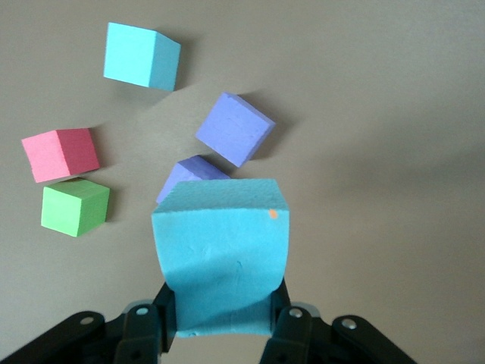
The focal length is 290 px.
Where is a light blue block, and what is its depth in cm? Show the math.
Location: (142, 57)
Endpoints: (106, 50), (177, 62)
Size in the image = sqrt((177 - 106)^2 + (62 - 50)^2) = 72 px
Actual size: about 8.2 cm
Distance from the camera = focal length * actual size / size in the image = 290 * 8.2 / 72 = 33.0 cm
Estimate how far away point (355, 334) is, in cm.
10.1
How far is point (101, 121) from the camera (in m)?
0.42
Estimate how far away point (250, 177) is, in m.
0.39
